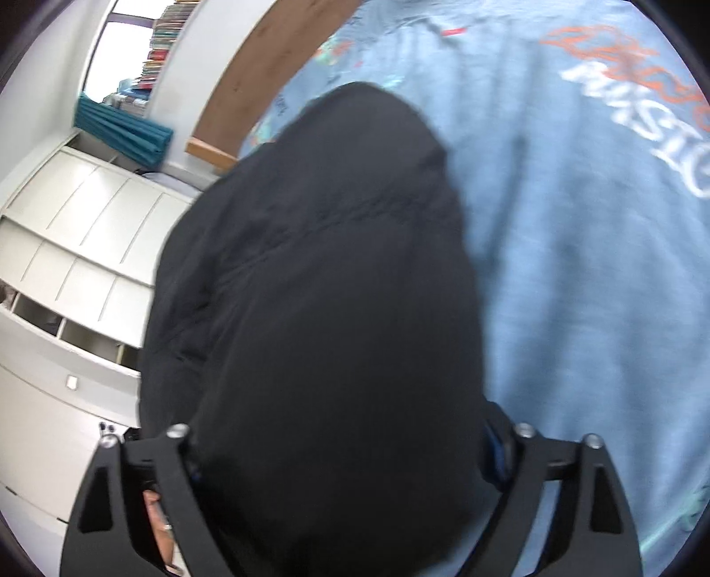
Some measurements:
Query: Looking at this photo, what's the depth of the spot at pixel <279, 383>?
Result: About 82 millimetres from the camera.
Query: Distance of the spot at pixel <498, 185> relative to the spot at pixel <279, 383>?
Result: That's roughly 161 millimetres.
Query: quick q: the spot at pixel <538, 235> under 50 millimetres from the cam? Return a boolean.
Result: False
